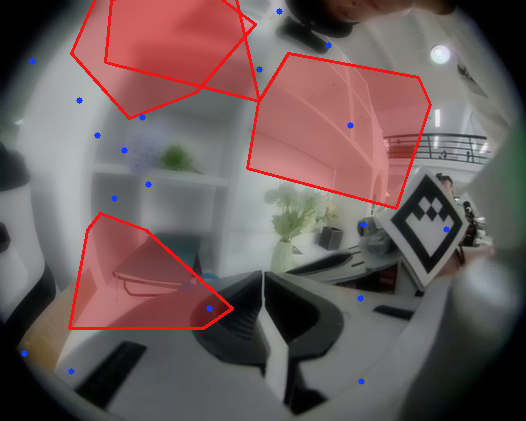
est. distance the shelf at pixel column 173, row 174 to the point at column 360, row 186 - 81.6 cm
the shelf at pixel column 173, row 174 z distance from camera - 17.1 cm
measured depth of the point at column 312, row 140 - 44.6 cm
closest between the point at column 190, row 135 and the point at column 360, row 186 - The point at column 190, row 135
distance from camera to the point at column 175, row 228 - 39.0 cm
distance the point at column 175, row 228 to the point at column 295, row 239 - 55.6 cm
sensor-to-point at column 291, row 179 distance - 58.7 cm
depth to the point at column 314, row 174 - 65.7 cm
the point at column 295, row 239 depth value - 64.1 cm
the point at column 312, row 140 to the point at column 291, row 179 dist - 20.6 cm
